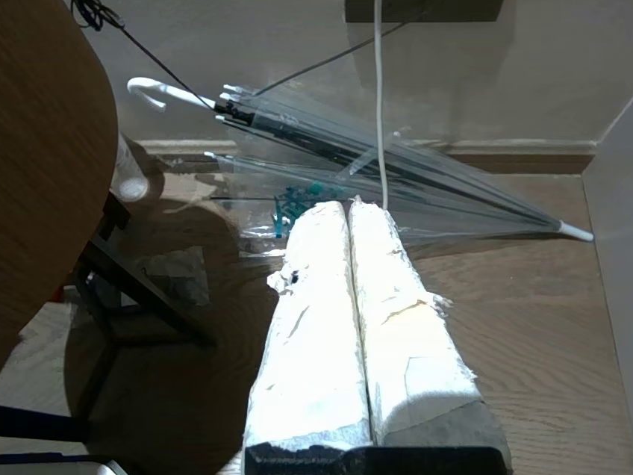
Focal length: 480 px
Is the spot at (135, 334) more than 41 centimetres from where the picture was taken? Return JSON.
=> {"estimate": true}
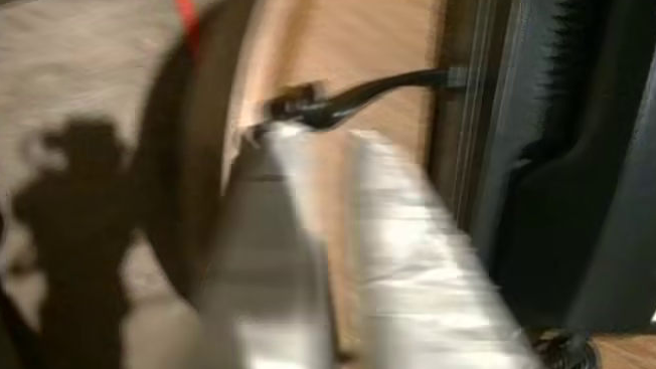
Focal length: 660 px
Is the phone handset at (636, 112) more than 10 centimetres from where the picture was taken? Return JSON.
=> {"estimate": true}
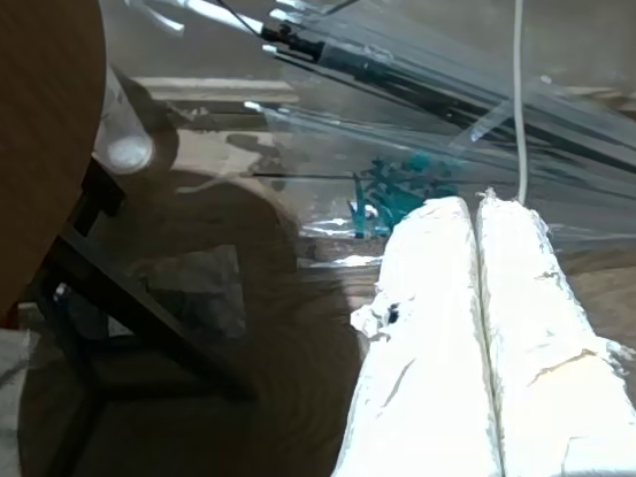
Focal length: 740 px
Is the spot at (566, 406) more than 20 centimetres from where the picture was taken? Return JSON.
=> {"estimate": false}
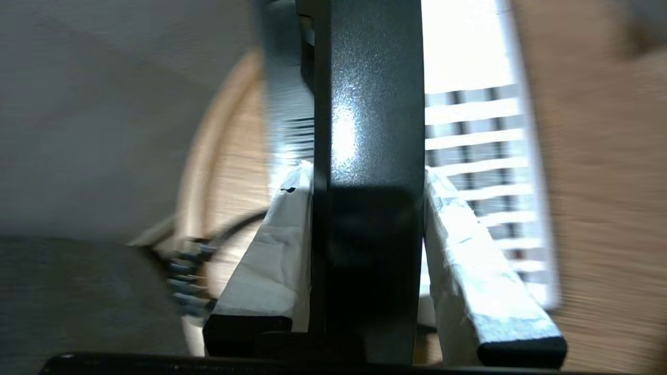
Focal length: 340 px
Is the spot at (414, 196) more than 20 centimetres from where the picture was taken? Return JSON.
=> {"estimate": false}
